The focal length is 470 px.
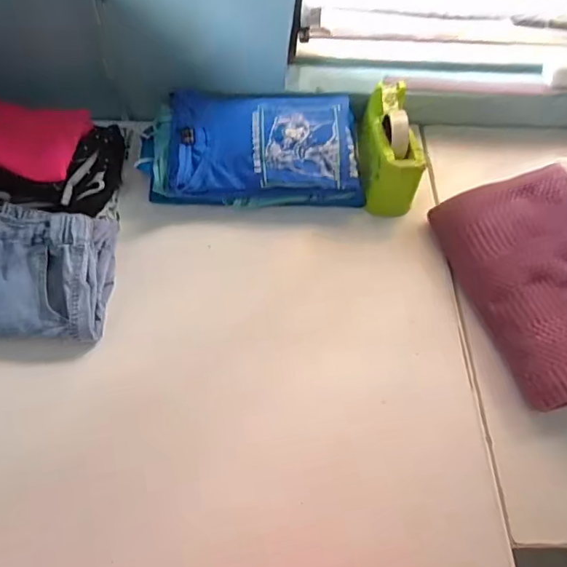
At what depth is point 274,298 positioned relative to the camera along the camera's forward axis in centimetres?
86.2

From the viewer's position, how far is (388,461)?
74.8cm

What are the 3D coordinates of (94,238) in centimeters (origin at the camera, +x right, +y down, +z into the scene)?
(-27.7, -6.5, 67.3)

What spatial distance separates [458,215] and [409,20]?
0.41m

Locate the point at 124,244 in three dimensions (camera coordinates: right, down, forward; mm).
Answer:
(-269, -64, 779)

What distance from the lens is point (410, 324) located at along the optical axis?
769mm

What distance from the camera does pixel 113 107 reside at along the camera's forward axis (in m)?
0.82

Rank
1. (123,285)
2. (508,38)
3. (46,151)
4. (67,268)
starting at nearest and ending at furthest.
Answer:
1. (67,268)
2. (46,151)
3. (123,285)
4. (508,38)

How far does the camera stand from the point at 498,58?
3.004 feet

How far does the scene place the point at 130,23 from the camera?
0.74 metres

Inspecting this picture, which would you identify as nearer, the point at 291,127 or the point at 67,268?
the point at 67,268

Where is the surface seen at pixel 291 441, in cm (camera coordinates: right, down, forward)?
(1.0, 27.6, 81.8)

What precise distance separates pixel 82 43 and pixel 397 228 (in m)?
0.58

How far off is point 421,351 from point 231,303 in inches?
13.20

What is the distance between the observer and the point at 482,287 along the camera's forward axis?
720 millimetres

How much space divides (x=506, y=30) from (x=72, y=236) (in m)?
0.81

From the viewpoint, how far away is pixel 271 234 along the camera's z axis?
84.5cm

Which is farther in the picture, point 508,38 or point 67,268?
point 508,38

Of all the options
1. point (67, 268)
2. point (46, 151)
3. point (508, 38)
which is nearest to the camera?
point (67, 268)

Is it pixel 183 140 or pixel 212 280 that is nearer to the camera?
pixel 183 140

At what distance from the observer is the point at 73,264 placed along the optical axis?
62.6cm

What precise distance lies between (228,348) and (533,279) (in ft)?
1.63

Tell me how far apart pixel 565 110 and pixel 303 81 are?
497 mm
